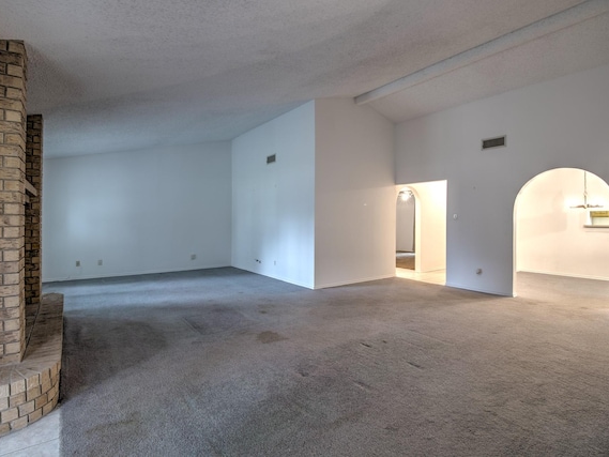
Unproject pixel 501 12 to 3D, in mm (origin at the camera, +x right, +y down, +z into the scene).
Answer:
(2048, -2256, 3868)

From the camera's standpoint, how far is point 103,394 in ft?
8.56

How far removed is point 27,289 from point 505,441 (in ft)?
16.8

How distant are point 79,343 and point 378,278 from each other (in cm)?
538

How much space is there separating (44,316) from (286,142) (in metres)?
4.88

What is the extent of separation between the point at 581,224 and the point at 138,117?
8.75m

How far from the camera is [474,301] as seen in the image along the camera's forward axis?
5.61 m

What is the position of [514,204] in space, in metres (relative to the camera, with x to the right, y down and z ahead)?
(3.29, -0.37, 5.84)

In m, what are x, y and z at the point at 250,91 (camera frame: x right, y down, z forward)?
(-0.76, -1.92, 5.06)

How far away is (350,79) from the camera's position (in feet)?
17.8

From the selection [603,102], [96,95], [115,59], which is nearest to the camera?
[115,59]

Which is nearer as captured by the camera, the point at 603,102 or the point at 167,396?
the point at 167,396

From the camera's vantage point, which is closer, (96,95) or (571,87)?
(96,95)

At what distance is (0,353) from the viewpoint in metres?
2.45

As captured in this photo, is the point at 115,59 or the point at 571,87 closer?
the point at 115,59

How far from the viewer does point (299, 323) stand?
172 inches

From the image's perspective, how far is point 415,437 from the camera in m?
2.15

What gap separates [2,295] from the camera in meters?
2.46

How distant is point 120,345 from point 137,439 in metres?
1.80

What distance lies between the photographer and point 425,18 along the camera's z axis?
12.3ft

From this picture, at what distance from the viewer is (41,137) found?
14.5 ft

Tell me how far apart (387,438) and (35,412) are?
2196 mm

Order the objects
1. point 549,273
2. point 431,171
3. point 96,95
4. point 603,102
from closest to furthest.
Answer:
point 96,95
point 603,102
point 431,171
point 549,273
